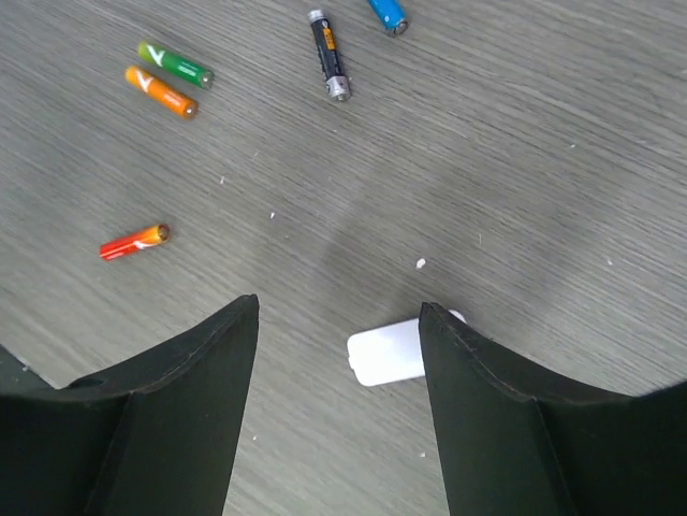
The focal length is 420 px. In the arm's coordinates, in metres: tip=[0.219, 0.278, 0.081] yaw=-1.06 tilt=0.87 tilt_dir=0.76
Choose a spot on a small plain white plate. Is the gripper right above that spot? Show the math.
Small plain white plate: at (392, 352)
Spot straight below the gripper: (374, 289)
Error right in the picture ≈ 0.009 m
Error up in the picture ≈ -0.030 m
Picture right, in the arm's axes = (cos(yaw), sin(yaw)) = (cos(-1.06), sin(-1.06)) = (0.489, -0.872)
Picture up, in the arm's axes = (-sin(yaw), cos(yaw)) = (0.872, 0.489)
Move = error right × picture right + error up × picture up = 0.009 × (0.489, -0.872) + (-0.030) × (0.872, 0.489) = (-0.022, -0.023) m
New position = tip + move = (0.219, 0.278) + (-0.022, -0.023) = (0.197, 0.255) m
Distance to move = √((-0.022)² + (-0.023)²) = 0.032 m
Lined up (within 0.02 m)? 0.032 ≥ 0.02, so no
